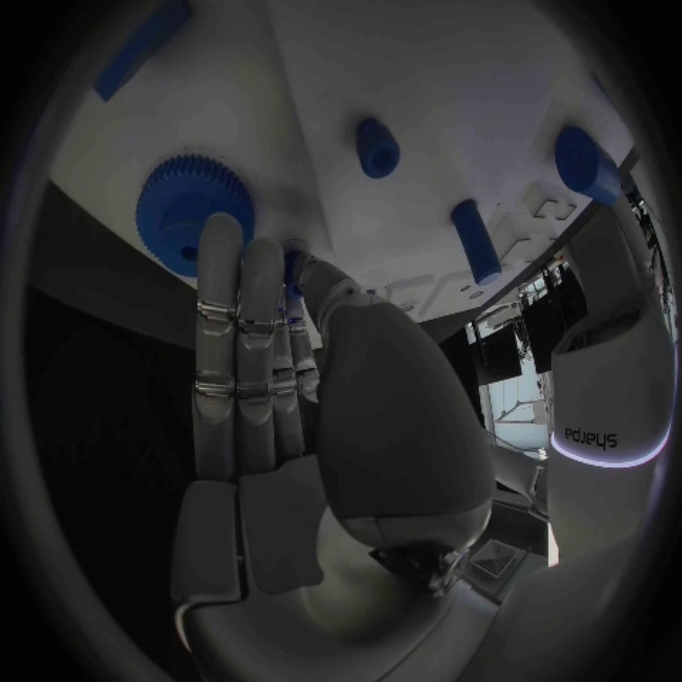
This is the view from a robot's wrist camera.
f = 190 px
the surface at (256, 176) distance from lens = 68 mm.
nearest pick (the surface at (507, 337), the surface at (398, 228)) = The surface at (398, 228).
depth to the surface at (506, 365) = 1141 mm.
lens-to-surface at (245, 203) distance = 72 mm.
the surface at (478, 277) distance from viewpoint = 80 mm.
